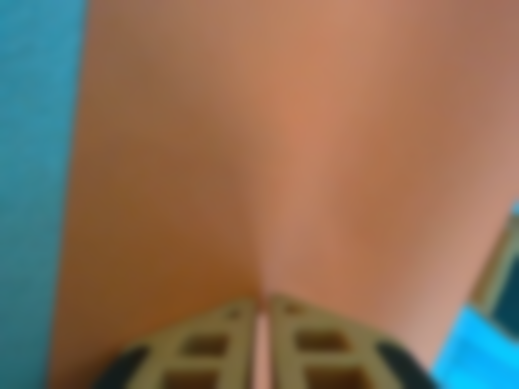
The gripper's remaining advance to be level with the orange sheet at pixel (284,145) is 0.5 centimetres.
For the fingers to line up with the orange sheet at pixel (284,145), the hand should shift 0.6 centimetres to the right.
